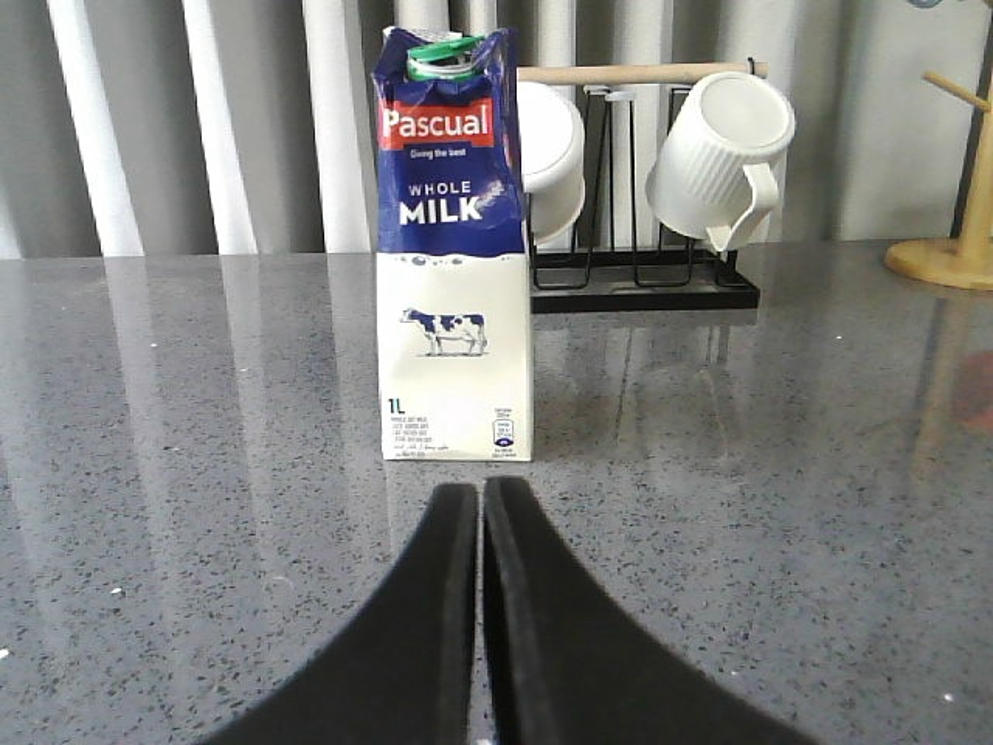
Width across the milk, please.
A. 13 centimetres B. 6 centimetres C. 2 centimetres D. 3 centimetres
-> B
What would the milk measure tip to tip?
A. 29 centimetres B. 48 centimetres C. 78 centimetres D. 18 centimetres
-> D
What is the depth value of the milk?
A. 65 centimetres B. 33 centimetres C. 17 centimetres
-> B
